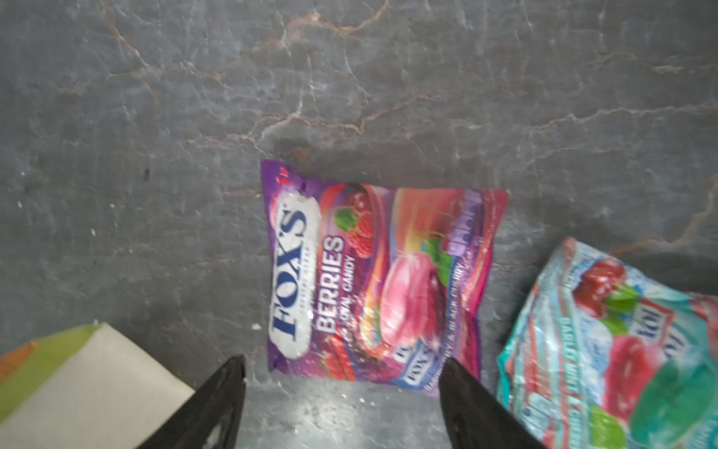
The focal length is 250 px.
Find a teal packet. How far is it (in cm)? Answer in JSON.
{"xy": [622, 341], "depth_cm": 13.6}
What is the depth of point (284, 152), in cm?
18.7
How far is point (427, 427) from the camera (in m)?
0.179
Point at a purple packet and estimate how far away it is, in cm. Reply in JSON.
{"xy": [380, 280], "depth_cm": 14.5}
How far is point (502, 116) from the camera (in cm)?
17.0
